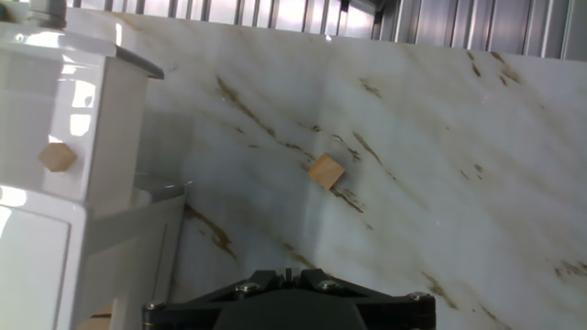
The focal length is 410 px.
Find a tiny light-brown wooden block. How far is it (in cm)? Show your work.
Position in the image: (326, 170)
Opposite edges: (316, 163), (336, 180)
Size in pixels = sqrt((336 - 316)^2 + (180 - 163)^2) = 26 px
Real size ≈ 2.8 cm
Distance from the camera = focal length * real size / size in pixels = 410 * 2.8 / 26 = 44.2 cm
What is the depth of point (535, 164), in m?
0.45
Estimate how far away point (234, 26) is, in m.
0.48
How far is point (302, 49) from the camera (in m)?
0.47
